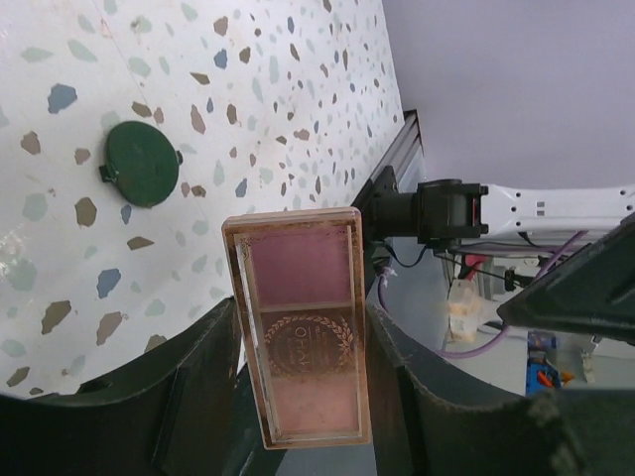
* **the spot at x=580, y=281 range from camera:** 18 cm.
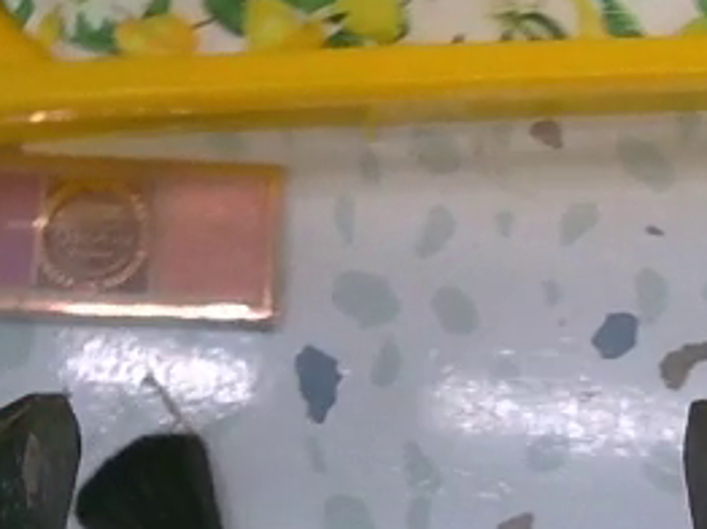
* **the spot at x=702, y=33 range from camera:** 30 cm.
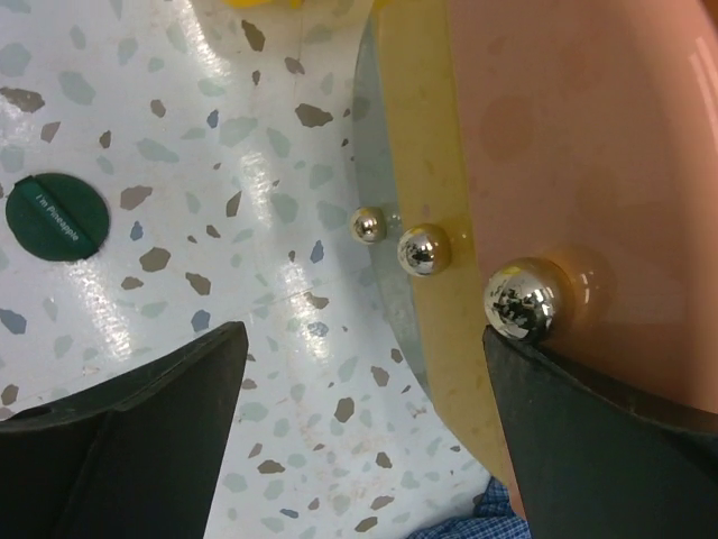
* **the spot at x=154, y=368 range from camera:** 10 cm.
